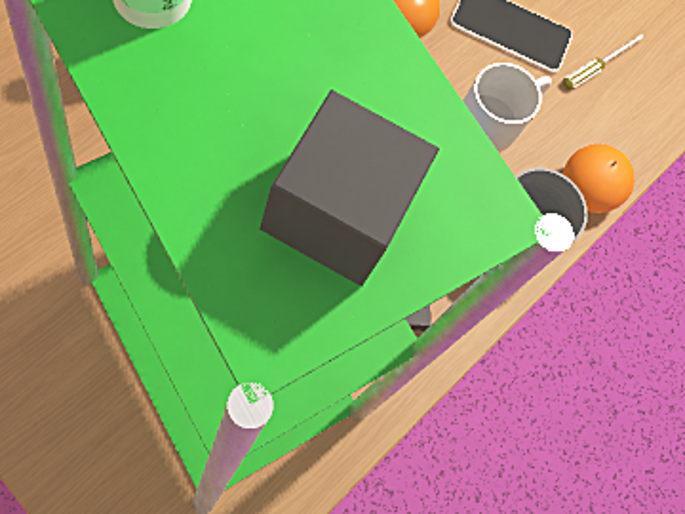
Camera-to-point column 278, row 214 range? I need it in cm. Just the number.
Answer: 42.9
Now determine: the mug at column 505, row 101 or the cube at column 347, row 187, which is farther from the camera?
Answer: mug
Along the viewing direction, how far away is the phone at column 510, row 29? I need it in cm. Just the number.
Answer: 116.8
So how far away from us is point column 368, row 391 in this picture? I need it in cm. Just the number.
Answer: 89.0
Can you tell me which is farther away, point column 642, row 250 or point column 267, row 448?
Answer: point column 642, row 250
Is point column 541, row 202 less than 50cm out from the lens?
Answer: No
Using depth, how far is the mug at column 505, row 101 from the phone at column 510, row 29? I need it in cm. Just the number.
Answer: 10.7
At what distance from the camera does point column 596, row 155 appear? I need it in cm. Just the number.
Answer: 105.7
